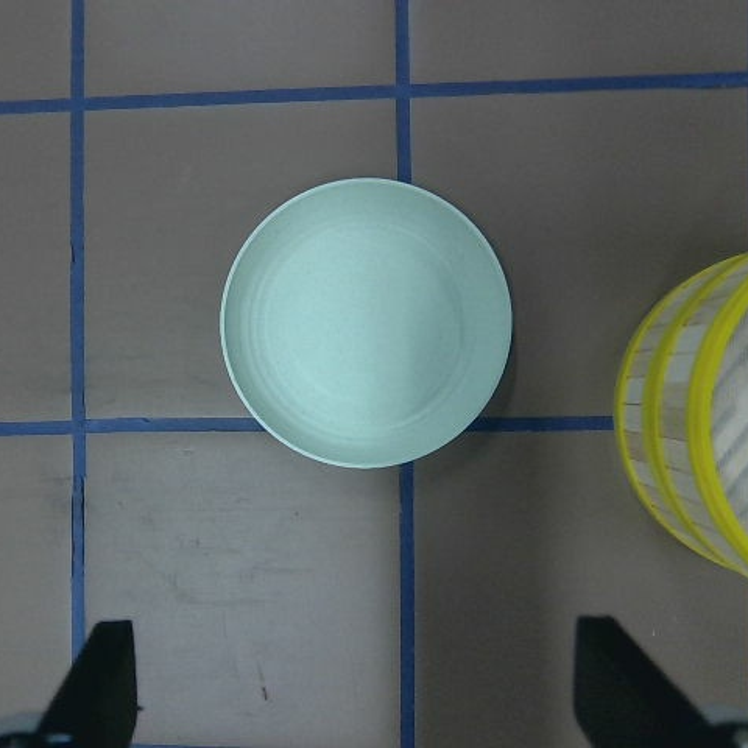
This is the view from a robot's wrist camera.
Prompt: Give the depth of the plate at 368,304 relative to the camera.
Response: I'd say 521 mm.

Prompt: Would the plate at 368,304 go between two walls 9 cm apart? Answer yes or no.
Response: No

